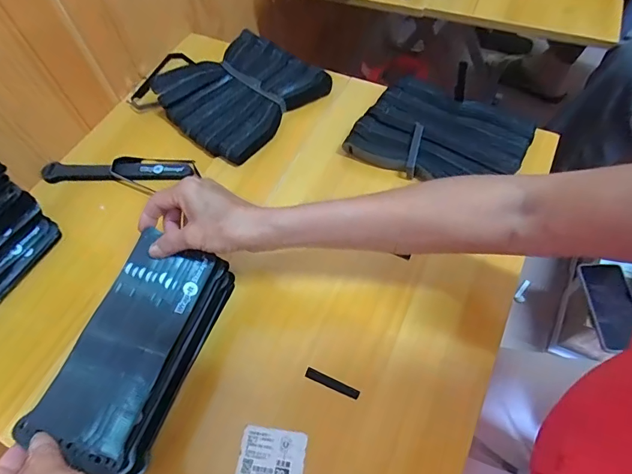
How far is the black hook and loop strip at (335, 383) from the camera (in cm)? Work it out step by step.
Endpoints: (305, 371), (358, 396)
True size ~ 5.7 cm
Size in pixels = sqrt((358 - 305)**2 + (396 - 371)**2) = 59 px
Focal length ~ 420 px
Depth = focal length * true size / size in pixels = 420 * 5.7 / 59 = 40.6 cm
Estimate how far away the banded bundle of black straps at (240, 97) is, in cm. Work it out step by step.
Endpoints: (185, 135), (288, 51)
True size ~ 19.1 cm
Size in pixels = sqrt((288 - 185)**2 + (135 - 51)**2) = 133 px
Depth = focal length * true size / size in pixels = 420 * 19.1 / 133 = 60.3 cm
